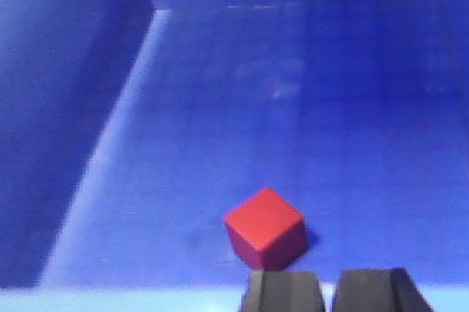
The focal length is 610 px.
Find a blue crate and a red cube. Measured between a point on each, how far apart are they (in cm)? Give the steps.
Blue crate: pixel (161, 44), depth ≈ 58.5 cm
Red cube: pixel (266, 230), depth ≈ 36.7 cm
Offset across the image ≈ 19.1 cm
Depth offset = 58.5 − 36.7 = 21.8 cm
Distance = √(offset across the image² + depth offset²) = √(19.1² + 21.8²) = 29.0 cm
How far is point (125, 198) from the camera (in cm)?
44.3
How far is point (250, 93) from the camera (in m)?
0.520
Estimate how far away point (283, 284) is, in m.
0.105
